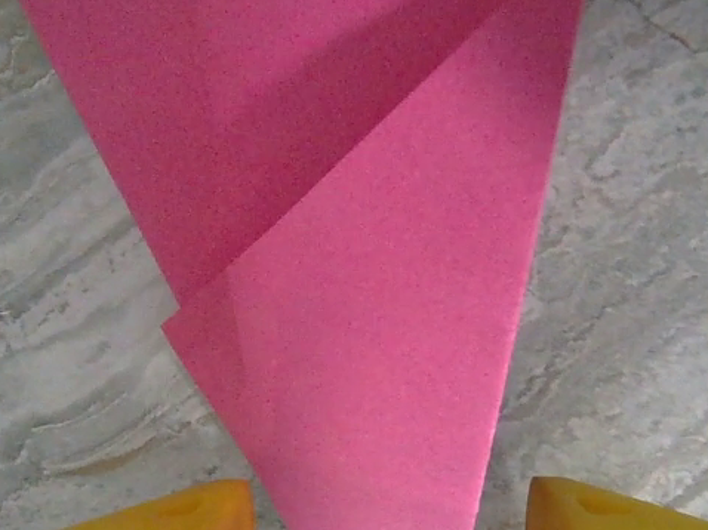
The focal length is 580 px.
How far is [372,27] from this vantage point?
0.360 feet

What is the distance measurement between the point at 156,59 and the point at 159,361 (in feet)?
0.200

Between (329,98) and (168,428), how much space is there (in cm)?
7.4

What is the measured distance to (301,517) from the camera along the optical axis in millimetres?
114

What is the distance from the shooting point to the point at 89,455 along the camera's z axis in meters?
0.124

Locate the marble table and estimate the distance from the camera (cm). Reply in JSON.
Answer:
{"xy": [698, 234], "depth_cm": 10.0}

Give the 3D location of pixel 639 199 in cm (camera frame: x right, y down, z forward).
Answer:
(5.1, -1.2, 10.2)

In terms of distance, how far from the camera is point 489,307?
0.348 ft

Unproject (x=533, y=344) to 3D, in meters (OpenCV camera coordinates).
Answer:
(0.033, 0.015, 0.105)

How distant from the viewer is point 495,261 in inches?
4.16

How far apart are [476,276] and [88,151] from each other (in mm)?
83

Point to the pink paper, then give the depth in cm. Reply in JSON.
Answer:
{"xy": [387, 234], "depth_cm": 11.0}

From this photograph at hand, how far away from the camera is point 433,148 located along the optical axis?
4.23 inches

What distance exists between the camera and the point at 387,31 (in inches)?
4.29

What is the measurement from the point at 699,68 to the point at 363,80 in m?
0.059

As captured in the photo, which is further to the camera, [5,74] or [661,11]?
[5,74]

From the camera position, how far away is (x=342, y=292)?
0.112 m

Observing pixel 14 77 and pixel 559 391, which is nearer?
pixel 559 391
